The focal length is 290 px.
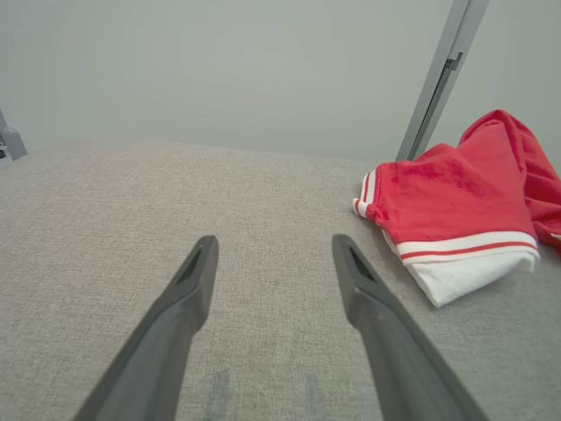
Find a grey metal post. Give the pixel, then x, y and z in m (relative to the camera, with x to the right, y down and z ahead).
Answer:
[436, 88], at (0.345, -0.270, 0.639)

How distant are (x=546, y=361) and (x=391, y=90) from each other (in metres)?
0.590

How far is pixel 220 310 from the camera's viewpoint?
180 mm

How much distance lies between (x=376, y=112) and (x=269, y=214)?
0.507 m

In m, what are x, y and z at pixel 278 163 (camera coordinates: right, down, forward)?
(-0.003, -0.060, 0.377)

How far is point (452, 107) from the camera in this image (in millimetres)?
658

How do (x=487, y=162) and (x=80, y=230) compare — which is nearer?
(x=80, y=230)

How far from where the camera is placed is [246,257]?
21.8 cm

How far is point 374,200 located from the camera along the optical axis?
0.890 ft

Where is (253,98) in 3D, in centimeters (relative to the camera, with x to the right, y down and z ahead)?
(-5.9, -24.8, 65.1)

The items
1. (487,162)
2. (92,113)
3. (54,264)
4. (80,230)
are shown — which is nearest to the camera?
(54,264)

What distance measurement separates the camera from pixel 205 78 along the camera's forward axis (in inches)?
24.80

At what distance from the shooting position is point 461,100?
648 millimetres

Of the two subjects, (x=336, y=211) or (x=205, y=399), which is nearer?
(x=205, y=399)

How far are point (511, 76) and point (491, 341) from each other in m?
0.678

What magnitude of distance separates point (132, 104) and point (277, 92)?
0.332m

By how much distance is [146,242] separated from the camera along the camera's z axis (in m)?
0.223

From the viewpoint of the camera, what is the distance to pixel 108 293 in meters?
0.183
